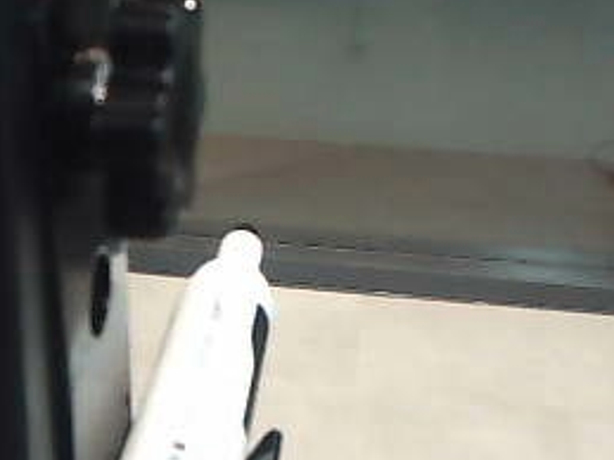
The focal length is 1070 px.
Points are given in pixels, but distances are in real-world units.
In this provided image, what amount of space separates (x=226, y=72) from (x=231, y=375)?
1.624 metres

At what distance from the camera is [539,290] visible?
1.855m

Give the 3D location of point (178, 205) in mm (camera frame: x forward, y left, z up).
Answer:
(100, 12, 2)

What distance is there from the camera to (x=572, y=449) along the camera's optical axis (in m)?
1.547

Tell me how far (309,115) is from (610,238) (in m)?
0.534

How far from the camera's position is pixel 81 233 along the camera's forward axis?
3.97 inches

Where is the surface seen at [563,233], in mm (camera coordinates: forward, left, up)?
(1837, -417, -7)

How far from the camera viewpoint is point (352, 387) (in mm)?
1626

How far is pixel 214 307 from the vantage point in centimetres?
14.7

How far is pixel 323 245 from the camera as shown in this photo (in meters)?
1.871

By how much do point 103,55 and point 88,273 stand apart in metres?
0.024

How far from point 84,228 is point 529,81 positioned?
167.6 centimetres

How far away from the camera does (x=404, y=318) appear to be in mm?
1839

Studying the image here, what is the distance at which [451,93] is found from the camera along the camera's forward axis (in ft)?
5.685

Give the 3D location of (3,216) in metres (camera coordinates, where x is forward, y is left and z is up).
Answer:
(0.085, 0.025, 0.001)

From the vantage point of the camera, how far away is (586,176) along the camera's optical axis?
70.60 inches

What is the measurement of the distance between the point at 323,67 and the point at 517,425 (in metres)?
0.617

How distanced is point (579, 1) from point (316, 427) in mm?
741
